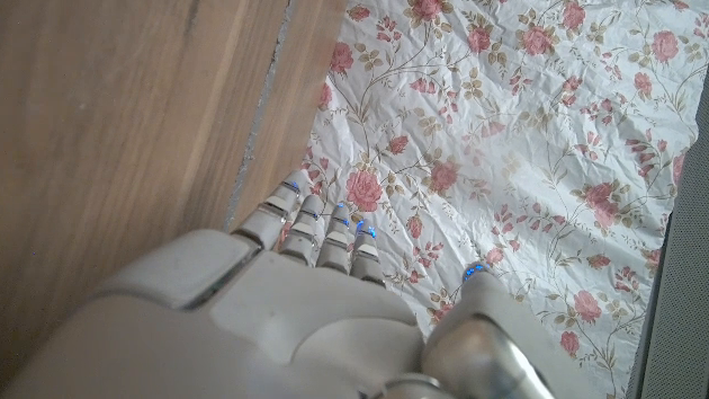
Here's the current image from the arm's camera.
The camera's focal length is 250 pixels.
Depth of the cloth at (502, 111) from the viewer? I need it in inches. around 21.4 inches
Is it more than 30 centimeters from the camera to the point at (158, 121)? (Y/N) N
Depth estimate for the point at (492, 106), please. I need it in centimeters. around 54.4 centimeters
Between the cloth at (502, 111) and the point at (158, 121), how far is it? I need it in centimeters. around 60.2 centimeters
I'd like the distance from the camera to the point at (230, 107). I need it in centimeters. around 21.1 centimeters
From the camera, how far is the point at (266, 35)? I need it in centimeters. around 24.0 centimeters
